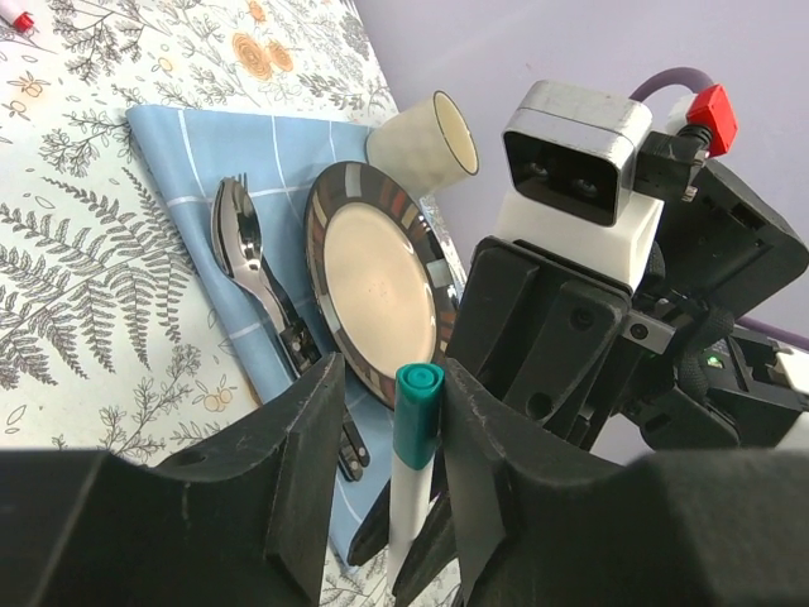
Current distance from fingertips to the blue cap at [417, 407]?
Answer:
2.5 cm
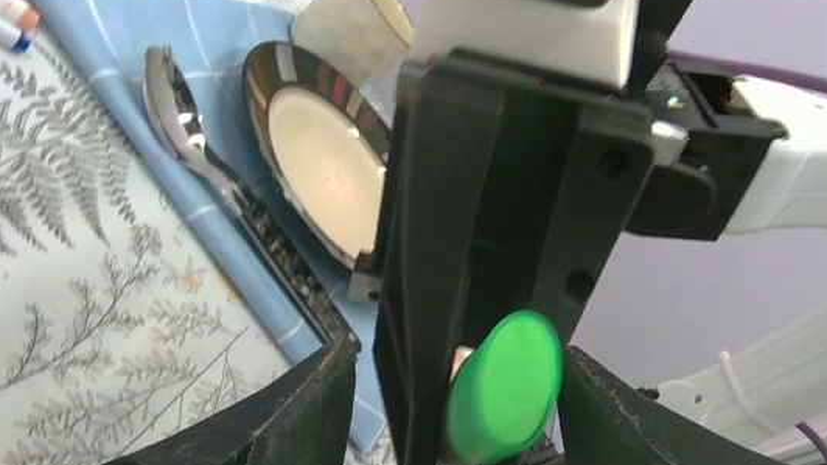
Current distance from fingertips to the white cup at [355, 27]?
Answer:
43.9 cm
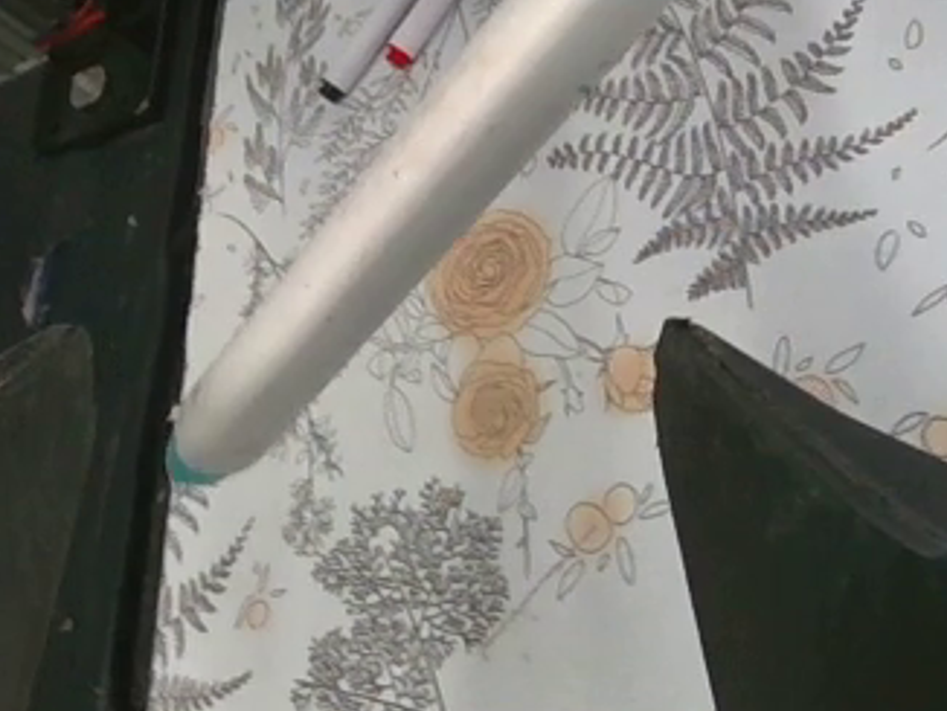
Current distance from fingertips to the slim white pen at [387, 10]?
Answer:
25.5 cm
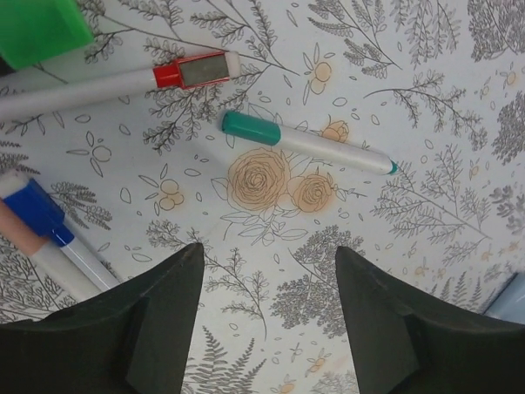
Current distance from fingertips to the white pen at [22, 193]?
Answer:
11.1 cm
